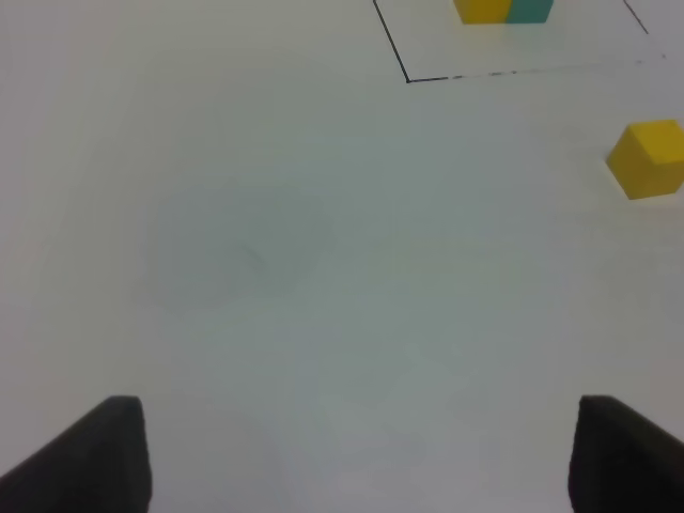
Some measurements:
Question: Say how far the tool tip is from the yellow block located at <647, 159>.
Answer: 38.5 centimetres.

